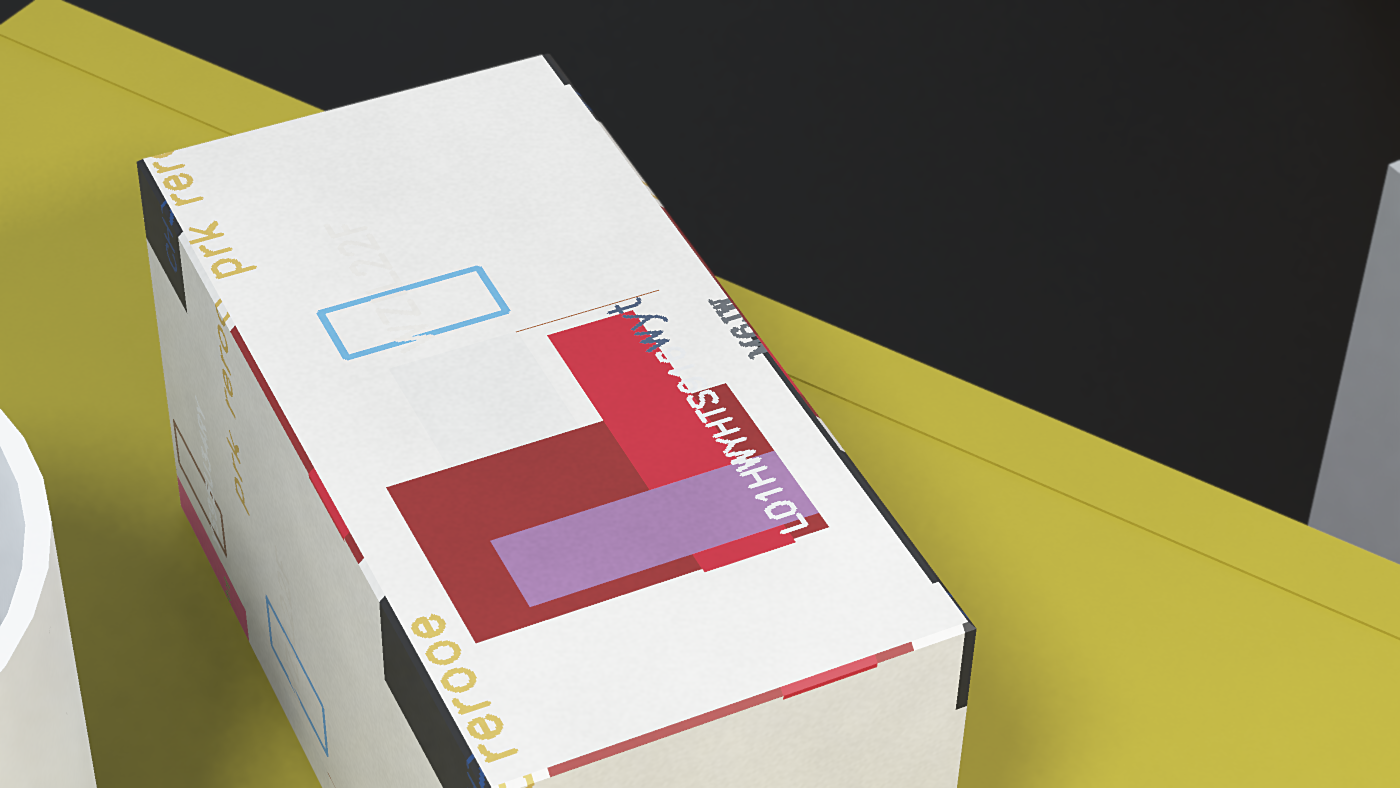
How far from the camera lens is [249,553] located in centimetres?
42.9

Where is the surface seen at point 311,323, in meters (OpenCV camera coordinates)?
(-0.051, -0.009, 0.398)

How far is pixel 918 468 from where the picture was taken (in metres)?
0.48

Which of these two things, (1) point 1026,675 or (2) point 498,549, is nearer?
(2) point 498,549

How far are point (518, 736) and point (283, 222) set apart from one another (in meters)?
0.10

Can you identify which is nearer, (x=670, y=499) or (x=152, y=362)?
(x=670, y=499)

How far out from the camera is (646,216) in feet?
1.36

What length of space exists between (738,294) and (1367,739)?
133mm

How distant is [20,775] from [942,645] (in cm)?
10.9

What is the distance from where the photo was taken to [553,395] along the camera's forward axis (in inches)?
15.30

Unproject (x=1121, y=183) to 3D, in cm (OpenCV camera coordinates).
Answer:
(36.4, -18.2, 260.9)

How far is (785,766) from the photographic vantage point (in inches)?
14.23

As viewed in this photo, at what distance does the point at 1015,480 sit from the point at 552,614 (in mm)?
137

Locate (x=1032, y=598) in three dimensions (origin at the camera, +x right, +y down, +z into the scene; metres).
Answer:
(0.051, 0.031, 0.460)

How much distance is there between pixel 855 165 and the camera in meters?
2.62

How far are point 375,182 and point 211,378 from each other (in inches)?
1.39

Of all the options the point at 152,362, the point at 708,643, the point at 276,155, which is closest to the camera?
the point at 708,643

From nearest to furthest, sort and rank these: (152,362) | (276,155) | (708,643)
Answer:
(708,643) → (276,155) → (152,362)

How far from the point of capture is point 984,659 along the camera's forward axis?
1.478 feet

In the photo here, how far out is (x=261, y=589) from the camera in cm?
42.8

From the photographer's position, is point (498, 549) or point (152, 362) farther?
point (152, 362)

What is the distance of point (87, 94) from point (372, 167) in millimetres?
143

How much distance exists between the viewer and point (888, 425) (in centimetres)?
48.8
